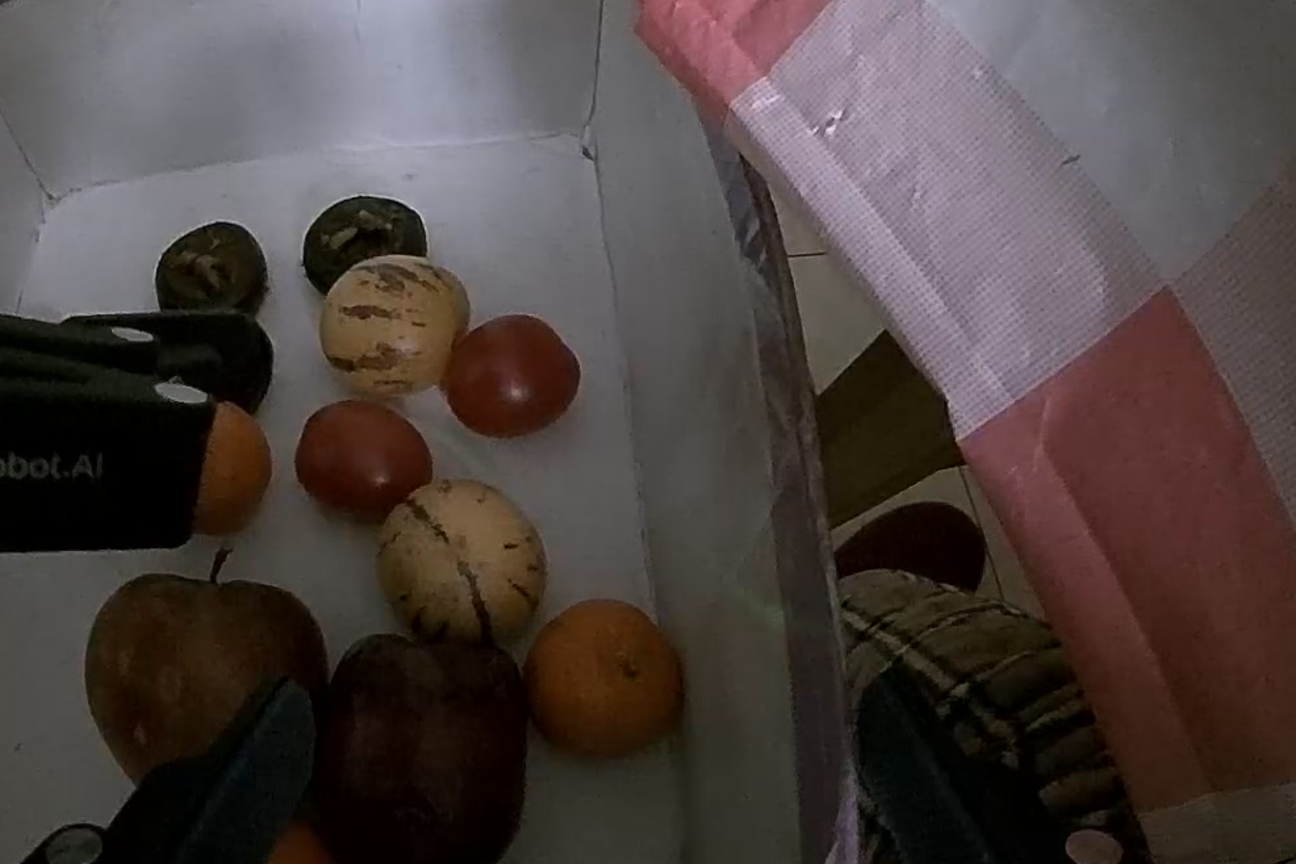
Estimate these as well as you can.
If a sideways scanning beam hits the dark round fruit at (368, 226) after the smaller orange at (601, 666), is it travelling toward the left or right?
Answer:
Left.
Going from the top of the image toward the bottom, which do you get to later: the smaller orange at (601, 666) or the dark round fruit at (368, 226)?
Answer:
The smaller orange.
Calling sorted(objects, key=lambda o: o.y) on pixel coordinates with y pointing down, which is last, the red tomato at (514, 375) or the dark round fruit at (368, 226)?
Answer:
The red tomato.
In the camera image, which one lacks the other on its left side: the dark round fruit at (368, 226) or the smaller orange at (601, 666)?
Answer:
The dark round fruit.
